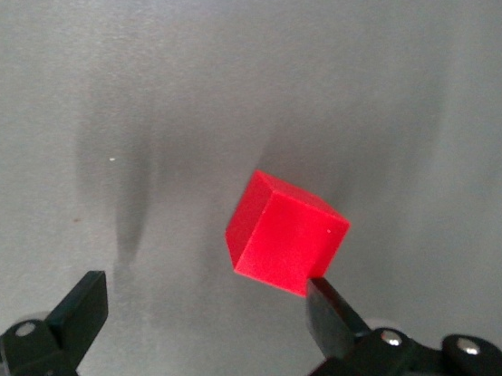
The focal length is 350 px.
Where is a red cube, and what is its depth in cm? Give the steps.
Location: (285, 235)
Endpoints: (234, 213), (331, 260)
Size in pixels = sqrt((331 - 234)^2 + (260 - 213)^2) = 108 px
Actual size ≈ 4.5 cm
Depth = focal length * actual size / size in pixels = 350 * 4.5 / 108 = 14.6 cm
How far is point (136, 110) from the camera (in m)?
0.154
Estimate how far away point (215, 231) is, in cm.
16.6
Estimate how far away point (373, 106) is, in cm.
16.1
